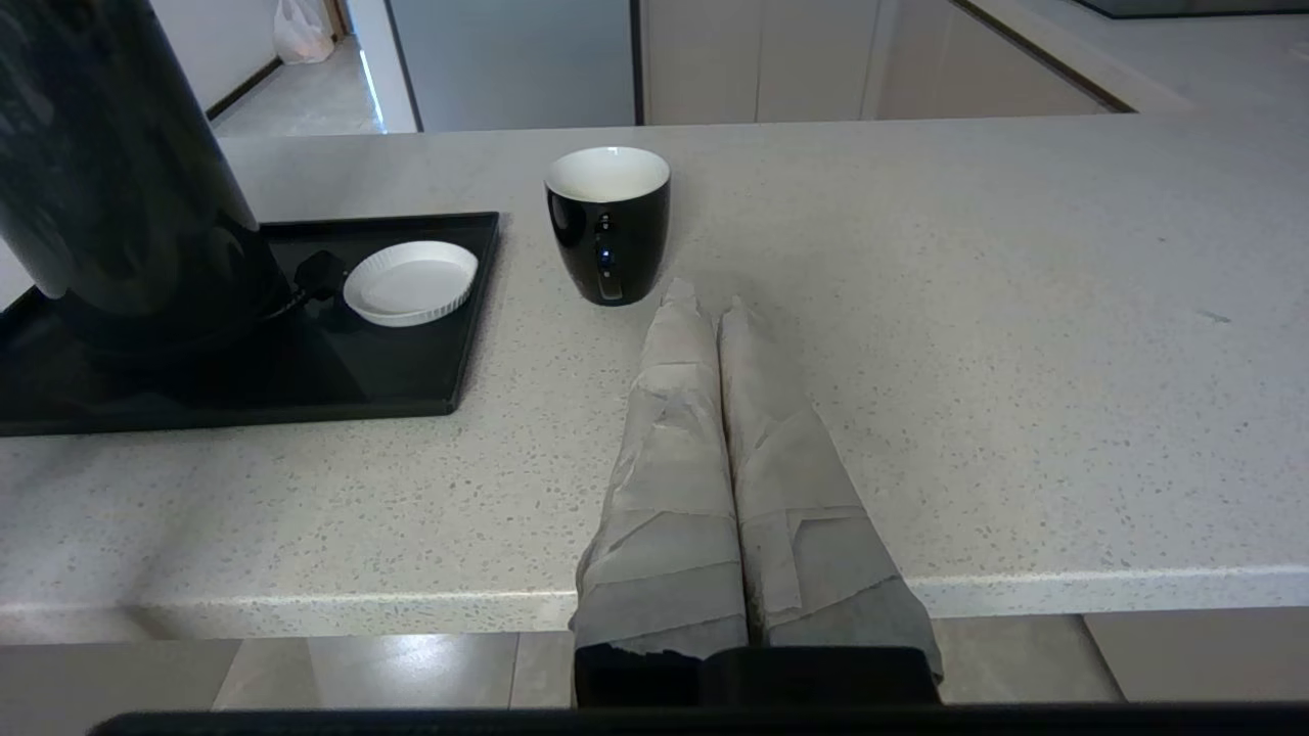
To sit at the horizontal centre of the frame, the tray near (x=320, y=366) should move right.
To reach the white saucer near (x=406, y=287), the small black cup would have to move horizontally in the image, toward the left.
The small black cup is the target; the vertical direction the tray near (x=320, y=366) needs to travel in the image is up.
